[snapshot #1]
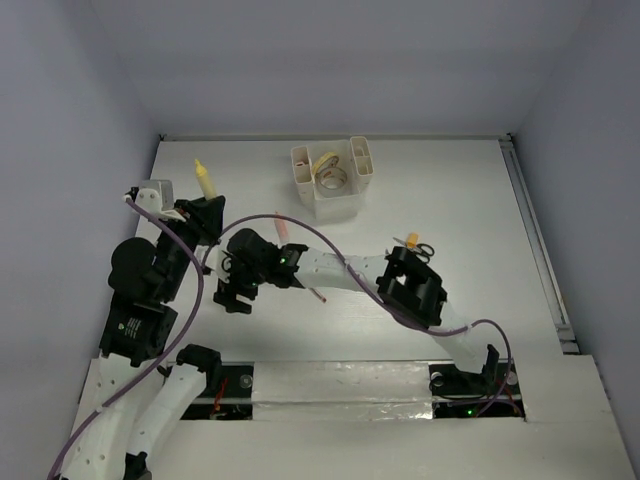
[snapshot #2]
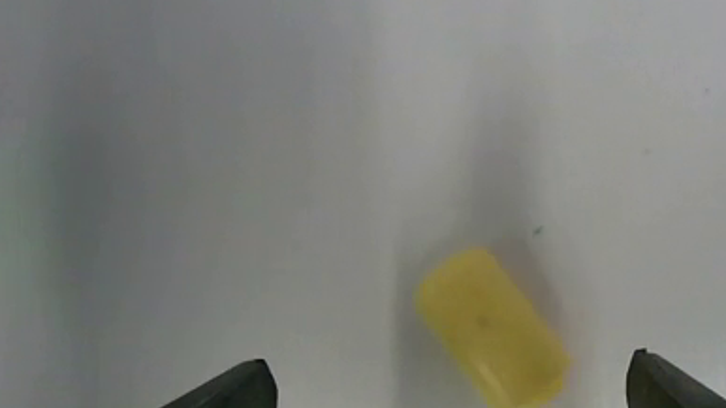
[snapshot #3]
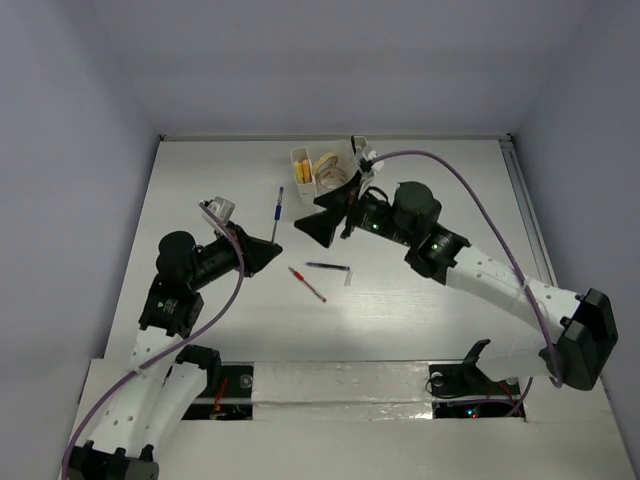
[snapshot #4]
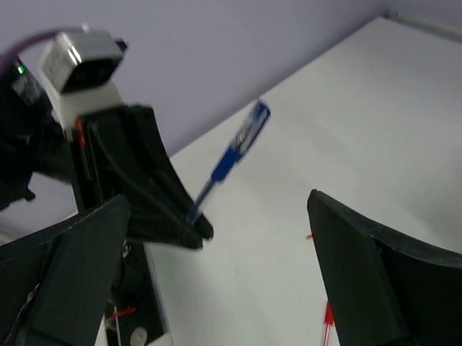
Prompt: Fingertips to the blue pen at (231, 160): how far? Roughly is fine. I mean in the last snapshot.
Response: 48 mm

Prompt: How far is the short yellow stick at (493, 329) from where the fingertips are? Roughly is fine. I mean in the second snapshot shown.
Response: 38 mm

